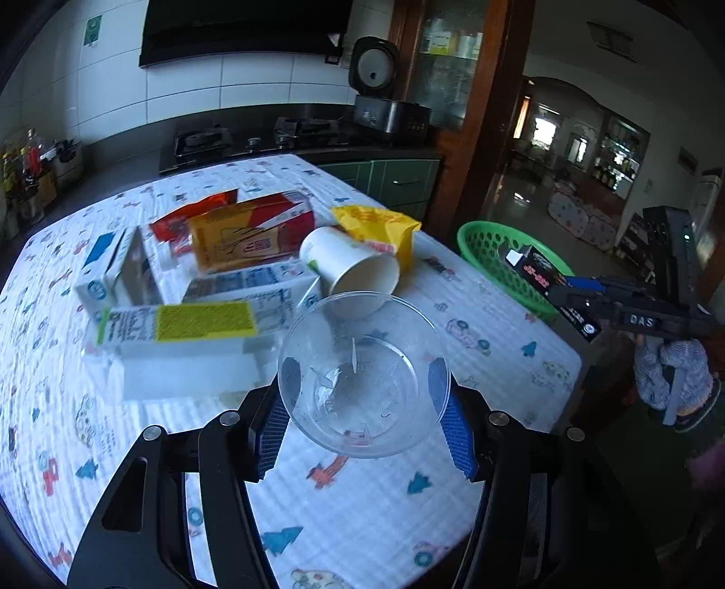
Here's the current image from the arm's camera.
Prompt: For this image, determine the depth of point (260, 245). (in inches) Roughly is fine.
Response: about 11 inches

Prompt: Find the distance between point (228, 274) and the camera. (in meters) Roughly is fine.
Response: about 0.22 meters

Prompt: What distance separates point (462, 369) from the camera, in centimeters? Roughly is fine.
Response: about 23 centimeters

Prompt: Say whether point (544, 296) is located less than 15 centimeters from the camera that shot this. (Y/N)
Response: N

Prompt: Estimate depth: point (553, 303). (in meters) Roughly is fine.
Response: about 0.21 meters

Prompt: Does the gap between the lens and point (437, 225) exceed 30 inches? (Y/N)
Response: Y

